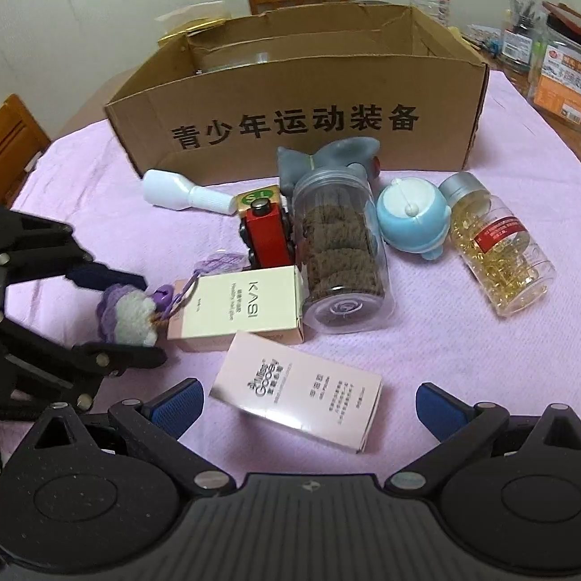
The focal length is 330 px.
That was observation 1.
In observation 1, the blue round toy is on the right.
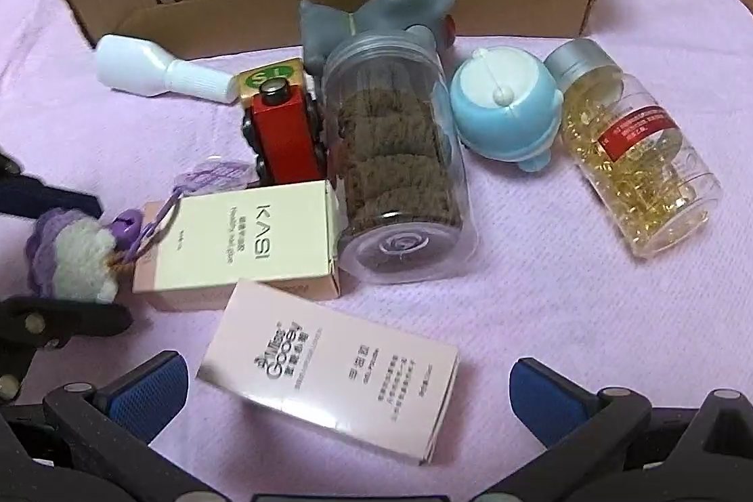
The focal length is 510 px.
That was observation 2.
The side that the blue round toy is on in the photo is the right.
